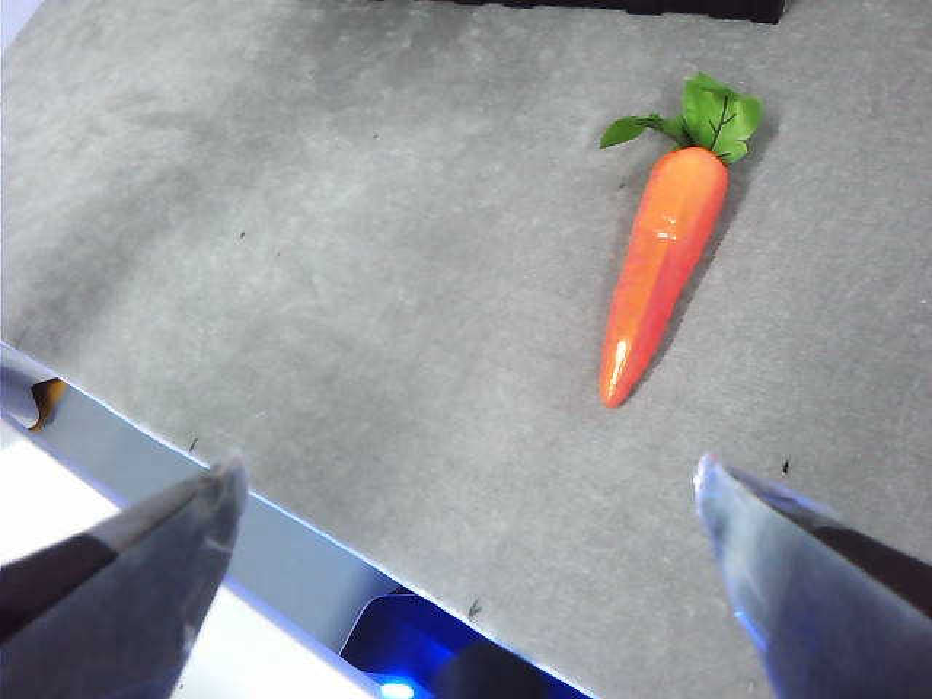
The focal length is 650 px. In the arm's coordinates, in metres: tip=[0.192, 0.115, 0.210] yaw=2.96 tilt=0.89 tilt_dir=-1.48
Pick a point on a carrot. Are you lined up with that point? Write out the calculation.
Carrot: pixel (663, 268)
Where the gripper would land if it went straight down: (611, 595)
Offset right in the picture ≈ 0.044 m
Offset up in the picture ≈ 0.147 m
Picture right, in the arm's axes = (cos(yaw), sin(yaw)) = (cos(2.96), sin(2.96)) = (-0.984, 0.181)
Picture up, in the arm's axes = (-sin(yaw), cos(yaw)) = (-0.181, -0.984)
Move = offset right · picture right + offset up · picture up = 0.044 · (-0.984, 0.181) + 0.147 · (-0.181, -0.984) = (-0.070, -0.137) m
Goal = tip + move = (0.192, 0.115) + (-0.070, -0.137) = (0.122, -0.022) m
Length of the move = √((-0.070)² + (-0.137)²) = 0.154 m
Lined up (within 0.02 m)? 0.154 ≥ 0.02, so no
